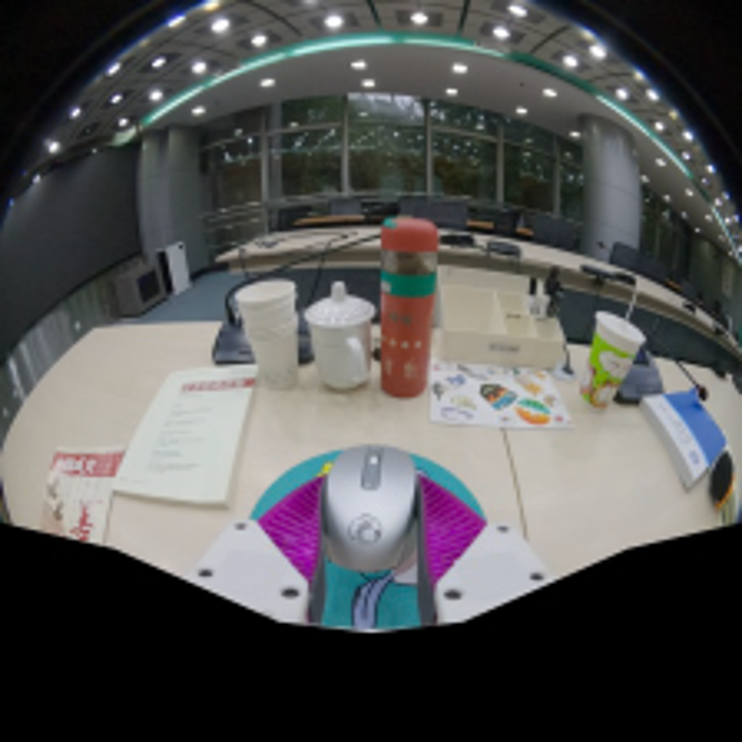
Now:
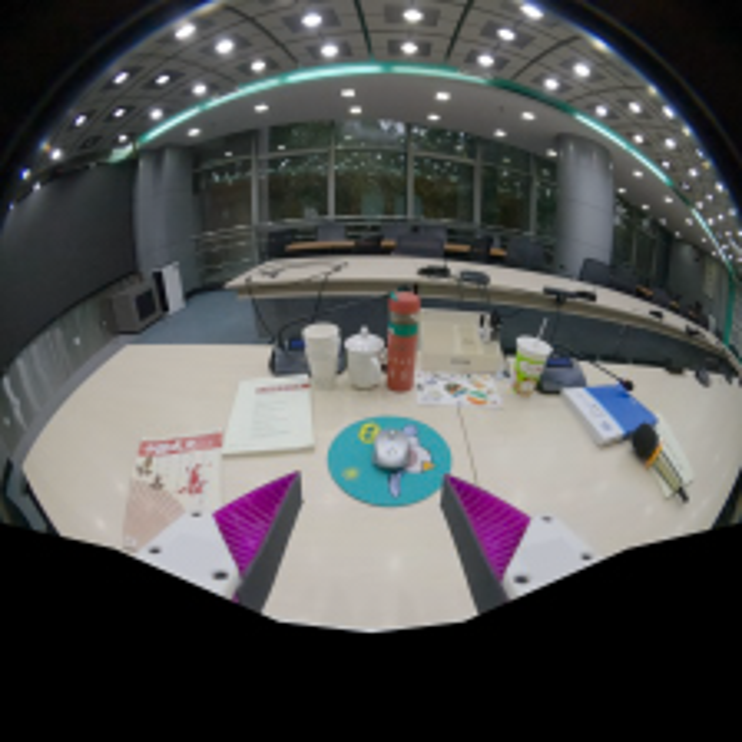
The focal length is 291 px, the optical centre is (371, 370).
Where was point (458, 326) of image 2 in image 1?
[499, 292]
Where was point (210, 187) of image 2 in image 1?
[222, 167]
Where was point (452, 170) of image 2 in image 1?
[472, 151]
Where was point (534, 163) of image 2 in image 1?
[558, 145]
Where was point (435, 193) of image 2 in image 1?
[455, 176]
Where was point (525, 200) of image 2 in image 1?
[548, 184]
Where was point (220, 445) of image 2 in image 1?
[114, 474]
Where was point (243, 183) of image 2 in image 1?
[255, 162]
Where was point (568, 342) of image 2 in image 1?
hidden
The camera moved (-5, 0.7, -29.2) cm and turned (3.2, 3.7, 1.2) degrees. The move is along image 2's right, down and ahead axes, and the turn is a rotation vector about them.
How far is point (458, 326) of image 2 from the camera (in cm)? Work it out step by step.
Match in image 1: (499, 292)
Lens distortion: too large to triangulate
Estimated depth ~ 79.0 cm
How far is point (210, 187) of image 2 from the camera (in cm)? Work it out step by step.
Match in image 1: (222, 167)
Lens distortion: too large to triangulate
Estimated depth ~ 381.1 cm
